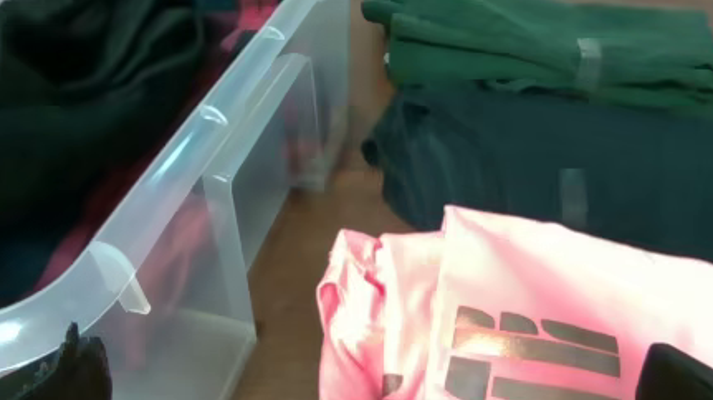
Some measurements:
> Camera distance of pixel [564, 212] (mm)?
266 mm
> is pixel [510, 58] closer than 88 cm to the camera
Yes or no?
yes
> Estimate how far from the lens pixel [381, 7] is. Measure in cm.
41.4 cm
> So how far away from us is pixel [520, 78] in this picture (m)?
0.352 m
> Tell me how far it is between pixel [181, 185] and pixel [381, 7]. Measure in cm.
29.8 cm
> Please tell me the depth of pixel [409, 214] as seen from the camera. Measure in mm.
304 mm
